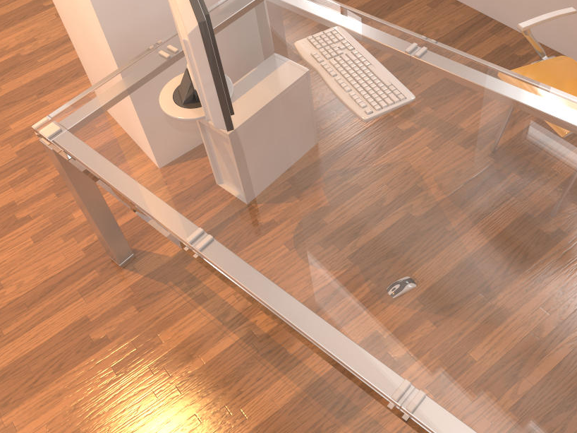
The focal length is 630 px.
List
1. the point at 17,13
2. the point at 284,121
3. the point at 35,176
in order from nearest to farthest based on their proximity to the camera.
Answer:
the point at 284,121, the point at 35,176, the point at 17,13

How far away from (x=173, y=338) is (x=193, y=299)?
0.57ft

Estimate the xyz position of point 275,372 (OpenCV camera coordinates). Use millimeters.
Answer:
(-46, 550, 2211)

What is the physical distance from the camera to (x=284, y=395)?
7.07ft

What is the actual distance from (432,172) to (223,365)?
1.06 meters

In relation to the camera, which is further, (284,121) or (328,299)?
(284,121)

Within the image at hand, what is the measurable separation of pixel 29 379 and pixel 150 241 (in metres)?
0.70

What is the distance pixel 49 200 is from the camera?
2.89 m

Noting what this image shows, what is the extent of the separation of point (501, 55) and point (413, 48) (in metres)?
1.28

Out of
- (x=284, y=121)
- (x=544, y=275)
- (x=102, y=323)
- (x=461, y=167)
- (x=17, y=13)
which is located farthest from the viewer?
(x=17, y=13)

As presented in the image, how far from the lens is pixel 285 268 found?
1.57m

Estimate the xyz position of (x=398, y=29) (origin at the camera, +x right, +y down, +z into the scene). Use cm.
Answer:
(38, -64, 214)

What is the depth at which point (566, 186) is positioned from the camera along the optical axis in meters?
1.63

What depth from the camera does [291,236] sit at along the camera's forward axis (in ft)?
5.36

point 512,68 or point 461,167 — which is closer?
point 461,167

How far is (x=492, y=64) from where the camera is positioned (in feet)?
6.45

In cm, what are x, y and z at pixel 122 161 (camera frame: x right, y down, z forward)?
(-50, -17, 189)

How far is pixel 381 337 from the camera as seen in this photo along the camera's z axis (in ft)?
4.67

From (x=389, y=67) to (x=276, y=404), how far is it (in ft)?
3.89

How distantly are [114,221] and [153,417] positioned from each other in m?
0.75

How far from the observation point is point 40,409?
2.24 m

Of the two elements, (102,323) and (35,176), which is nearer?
(102,323)

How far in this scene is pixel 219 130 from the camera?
1.93 meters
